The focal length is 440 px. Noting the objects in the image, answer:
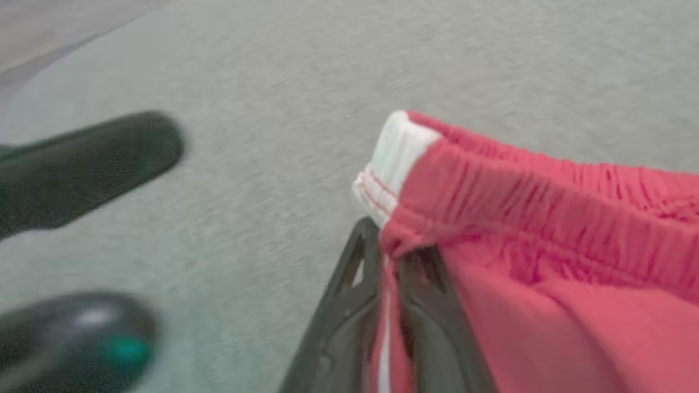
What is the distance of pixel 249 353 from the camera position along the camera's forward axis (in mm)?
149

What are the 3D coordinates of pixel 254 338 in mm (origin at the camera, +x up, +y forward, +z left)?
(-48, 152, 32)

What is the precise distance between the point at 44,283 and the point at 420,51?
0.205 metres

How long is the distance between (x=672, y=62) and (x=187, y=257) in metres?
0.222

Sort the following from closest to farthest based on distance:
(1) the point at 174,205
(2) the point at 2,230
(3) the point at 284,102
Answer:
1. (2) the point at 2,230
2. (1) the point at 174,205
3. (3) the point at 284,102

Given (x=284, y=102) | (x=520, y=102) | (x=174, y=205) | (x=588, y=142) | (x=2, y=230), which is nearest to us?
(x=2, y=230)

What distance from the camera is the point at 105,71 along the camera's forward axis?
1.030 ft

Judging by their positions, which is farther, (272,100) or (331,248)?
(272,100)

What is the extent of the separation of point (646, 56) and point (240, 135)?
19.3cm

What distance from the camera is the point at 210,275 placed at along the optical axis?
0.175 m

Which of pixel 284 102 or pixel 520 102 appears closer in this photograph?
pixel 520 102

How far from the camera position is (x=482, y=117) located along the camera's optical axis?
0.603 feet

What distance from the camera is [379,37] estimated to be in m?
0.246

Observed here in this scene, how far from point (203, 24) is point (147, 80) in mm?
61

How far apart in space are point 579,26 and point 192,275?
212 mm

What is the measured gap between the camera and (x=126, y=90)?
11.32 inches

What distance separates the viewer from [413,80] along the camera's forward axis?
21.3cm

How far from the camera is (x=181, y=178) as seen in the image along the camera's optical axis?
0.216 meters

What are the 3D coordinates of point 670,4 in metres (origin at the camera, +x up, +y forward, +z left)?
(0.098, 0.208, -0.163)

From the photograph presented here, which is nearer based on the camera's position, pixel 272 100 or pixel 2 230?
pixel 2 230

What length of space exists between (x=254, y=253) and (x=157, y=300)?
41 millimetres

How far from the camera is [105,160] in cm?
7.9

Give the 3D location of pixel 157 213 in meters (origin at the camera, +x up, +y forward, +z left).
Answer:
(-0.008, 0.206, 0.086)
